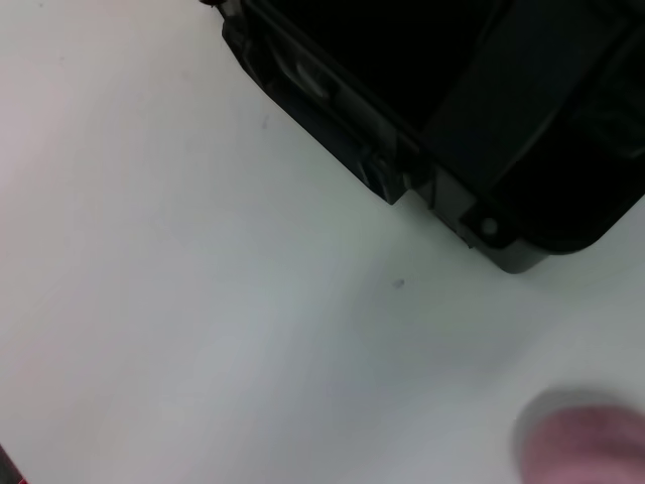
Of the two, the point at 604,229 and the point at 242,339, which one is farther back? -> The point at 242,339 is further away.
Of the two, the point at 612,101 and the point at 204,333, which one is farther back? -> The point at 204,333 is further away.
Of the two, the point at 528,28 and the point at 206,397, which one is farther back? -> The point at 206,397 is further away.
Estimate the camera's range to the point at 529,150. Roughly is fine. -> Approximately 22 centimeters.
Checking: how far is the point at 529,150 from the point at 206,397? Roughly is fine. -> Roughly 20 centimeters.
Give an estimate of the distance between the point at 604,229 and the point at 528,28. Roughly is fine. -> It's about 7 centimeters.
